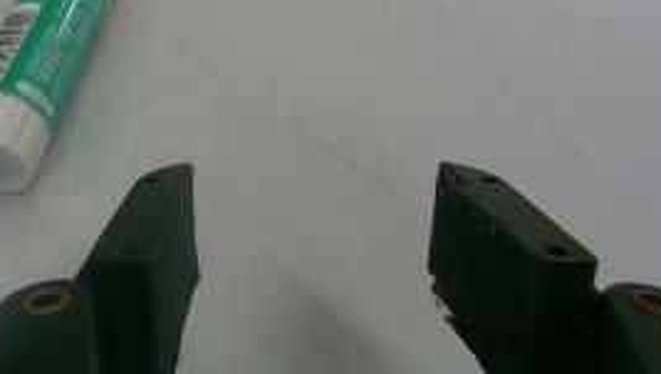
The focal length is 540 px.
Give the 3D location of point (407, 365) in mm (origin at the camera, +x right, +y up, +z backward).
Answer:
(18, -43, -133)

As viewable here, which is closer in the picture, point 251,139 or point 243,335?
point 243,335

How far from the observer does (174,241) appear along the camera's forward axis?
83 mm

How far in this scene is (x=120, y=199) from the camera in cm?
14.2

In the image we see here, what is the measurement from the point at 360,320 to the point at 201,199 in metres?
0.053

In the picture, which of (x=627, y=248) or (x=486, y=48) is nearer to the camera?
(x=627, y=248)

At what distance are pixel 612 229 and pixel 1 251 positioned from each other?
17.1cm

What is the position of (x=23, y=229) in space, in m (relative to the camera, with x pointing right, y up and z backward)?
(-0.080, -0.011, -0.131)

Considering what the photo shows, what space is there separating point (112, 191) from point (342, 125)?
0.241 ft

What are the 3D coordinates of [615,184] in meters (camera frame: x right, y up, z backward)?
(0.088, 0.001, -0.180)

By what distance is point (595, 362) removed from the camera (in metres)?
0.073

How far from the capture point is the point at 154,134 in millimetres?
156

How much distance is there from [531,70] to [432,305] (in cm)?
10.7

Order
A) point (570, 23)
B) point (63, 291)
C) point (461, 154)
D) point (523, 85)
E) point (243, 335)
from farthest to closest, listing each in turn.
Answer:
point (570, 23)
point (523, 85)
point (461, 154)
point (243, 335)
point (63, 291)

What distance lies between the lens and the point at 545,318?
0.250ft

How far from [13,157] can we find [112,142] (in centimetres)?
3.2

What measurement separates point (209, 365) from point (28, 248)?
0.055m

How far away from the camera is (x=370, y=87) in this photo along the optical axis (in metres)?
0.185

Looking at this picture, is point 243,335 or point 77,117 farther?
point 77,117

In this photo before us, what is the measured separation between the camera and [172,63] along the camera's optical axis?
174 mm

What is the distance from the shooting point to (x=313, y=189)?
0.156m

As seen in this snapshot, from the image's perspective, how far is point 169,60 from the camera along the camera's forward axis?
17.4 cm

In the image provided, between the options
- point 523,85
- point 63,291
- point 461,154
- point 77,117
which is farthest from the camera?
point 523,85
